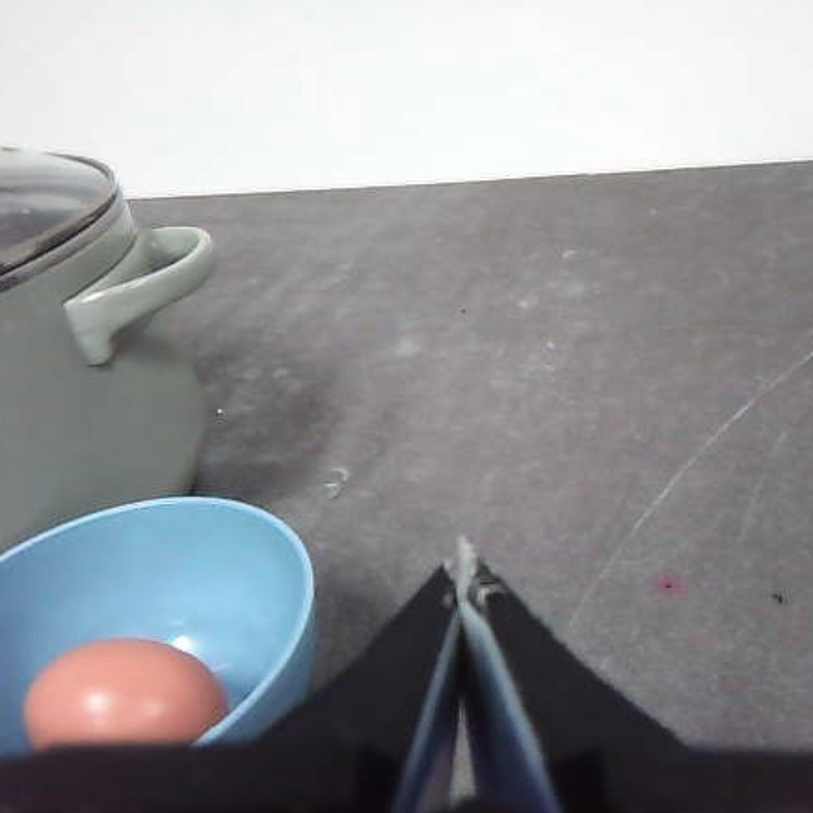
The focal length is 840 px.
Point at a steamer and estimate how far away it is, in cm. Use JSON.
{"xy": [6, 389], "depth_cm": 26.8}
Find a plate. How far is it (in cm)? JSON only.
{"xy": [229, 573], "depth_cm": 28.7}
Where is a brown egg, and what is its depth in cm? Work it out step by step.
Position in the image: (127, 696)
Opposite edges: (27, 696), (223, 687)
Apparent size = √((223 − 27)² + (696 − 687)²) = 196 px
Actual size ≈ 5.6 cm
Distance = focal length × actual size / apparent size = 840 × 5.6 / 196 = 24.0 cm
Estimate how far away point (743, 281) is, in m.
0.526
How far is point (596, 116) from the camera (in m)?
0.742
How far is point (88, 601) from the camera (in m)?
0.286
